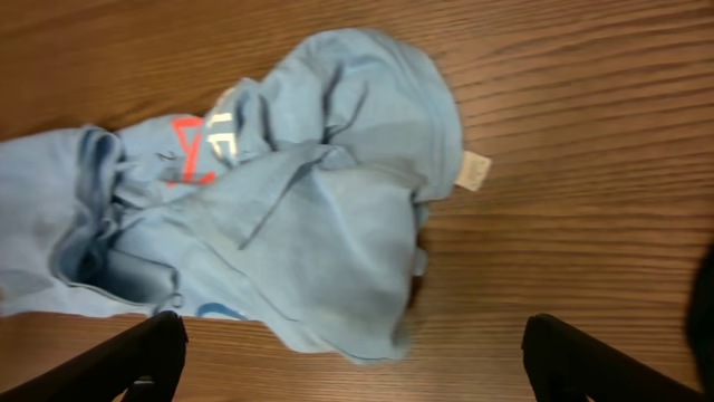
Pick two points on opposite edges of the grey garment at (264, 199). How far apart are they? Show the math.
Actual size: about 23.7 cm
Edges: (231, 316), (312, 36)
Apparent size = sqrt((312 - 231)^2 + (316 - 36)^2) = 291 px
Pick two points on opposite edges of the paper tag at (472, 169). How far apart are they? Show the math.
Actual size: about 2.7 cm
Edges: (466, 189), (478, 154)
Apparent size = sqrt((478 - 466)^2 + (189 - 154)^2) = 37 px
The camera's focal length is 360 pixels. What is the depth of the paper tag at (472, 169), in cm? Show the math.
Depth = focal length * actual size / apparent size = 360 * 2.7 / 37 = 26.3 cm
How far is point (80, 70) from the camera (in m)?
0.347
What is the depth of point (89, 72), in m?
0.345
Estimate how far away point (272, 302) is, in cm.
25.9
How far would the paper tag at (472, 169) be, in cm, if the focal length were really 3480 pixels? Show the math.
Depth = focal length * actual size / apparent size = 3480 * 2.7 / 37 = 253.9 cm
